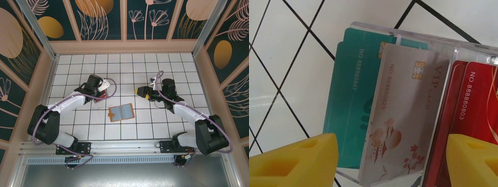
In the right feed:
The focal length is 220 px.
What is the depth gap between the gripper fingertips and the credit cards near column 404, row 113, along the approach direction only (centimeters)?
4
